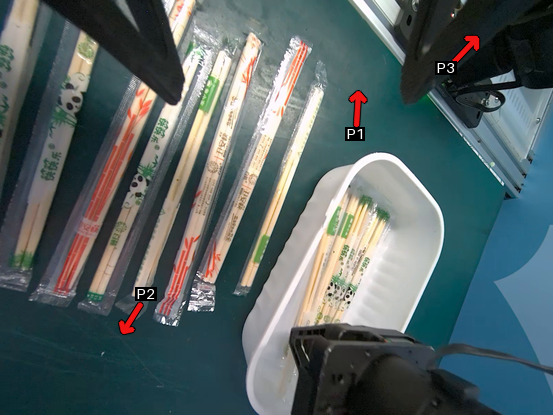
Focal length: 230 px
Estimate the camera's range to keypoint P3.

6.0 centimeters.

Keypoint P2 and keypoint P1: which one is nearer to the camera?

Keypoint P2.

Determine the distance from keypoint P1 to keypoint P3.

21.4 centimeters.

